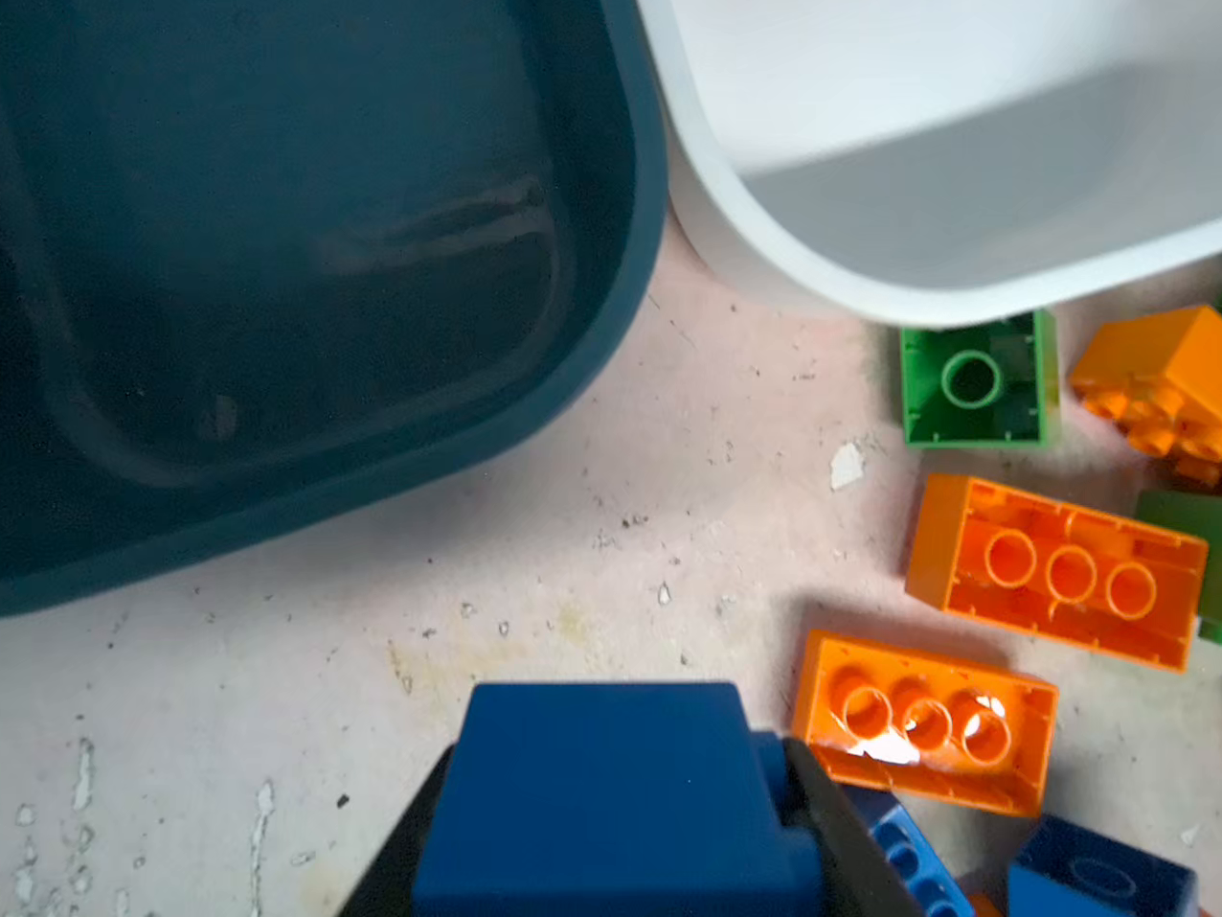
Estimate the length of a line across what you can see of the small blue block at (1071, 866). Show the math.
Real size ~ 4.2 cm
Opposite edges: (1010, 866), (1180, 866)
Apparent size = 1180 - 1010 = 170 px
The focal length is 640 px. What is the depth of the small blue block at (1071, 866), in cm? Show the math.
Depth = focal length * real size / apparent size = 640 * 4.2 / 170 = 15.8 cm
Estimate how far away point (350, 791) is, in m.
0.167
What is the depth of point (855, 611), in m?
0.178
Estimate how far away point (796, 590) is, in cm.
17.7
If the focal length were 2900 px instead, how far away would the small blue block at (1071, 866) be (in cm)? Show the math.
Depth = focal length * real size / apparent size = 2900 * 4.2 / 170 = 71.6 cm
